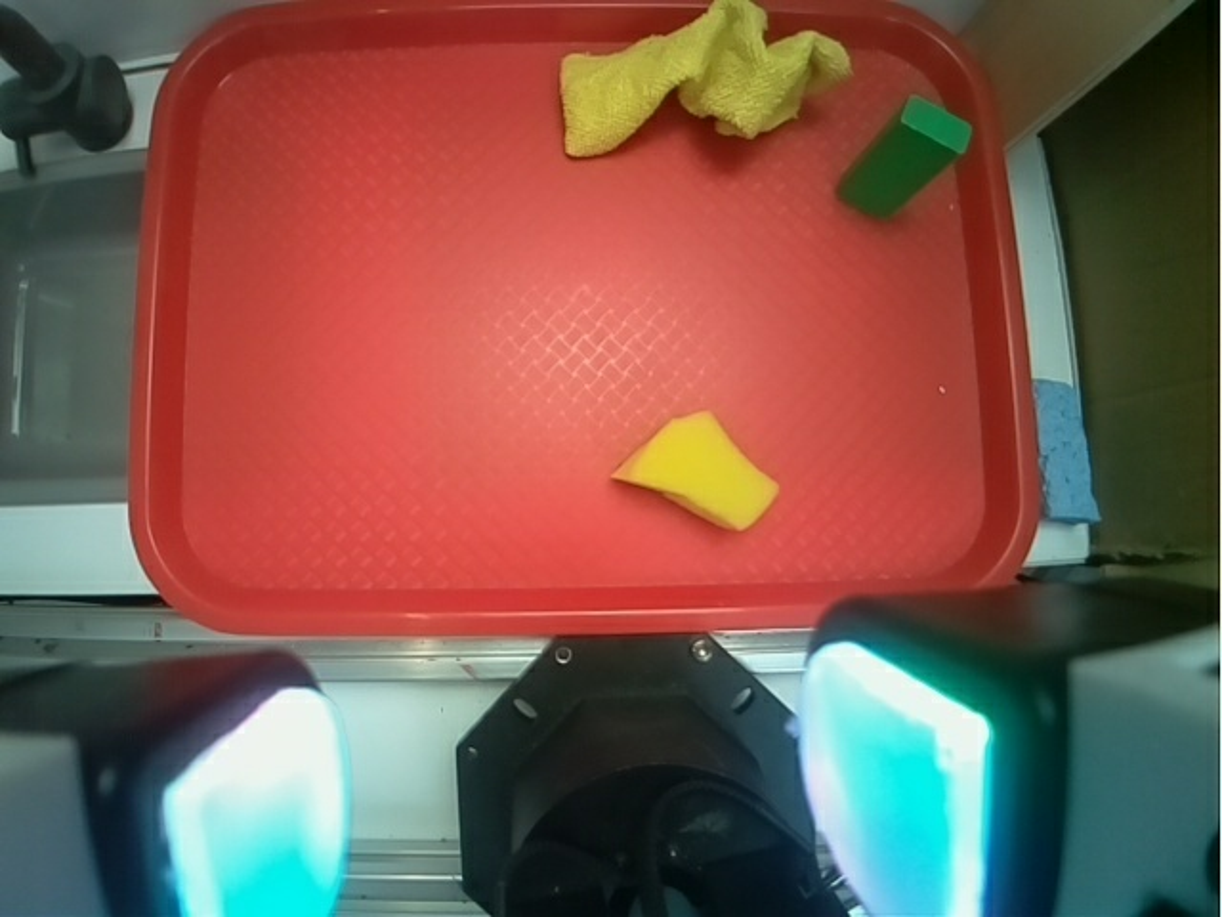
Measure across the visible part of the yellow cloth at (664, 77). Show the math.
Real size: about 12.9 cm
Edges: (561, 89), (849, 56)
Size in the image = sqrt((849 - 561)^2 + (89 - 56)^2) = 290 px
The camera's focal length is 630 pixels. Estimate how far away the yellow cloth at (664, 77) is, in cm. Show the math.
Depth = focal length * real size / size in the image = 630 * 12.9 / 290 = 28.0 cm
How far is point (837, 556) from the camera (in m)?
0.288
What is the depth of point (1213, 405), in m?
0.233
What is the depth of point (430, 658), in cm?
29.3
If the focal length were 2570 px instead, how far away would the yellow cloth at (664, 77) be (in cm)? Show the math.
Depth = focal length * real size / size in the image = 2570 * 12.9 / 290 = 114.3 cm
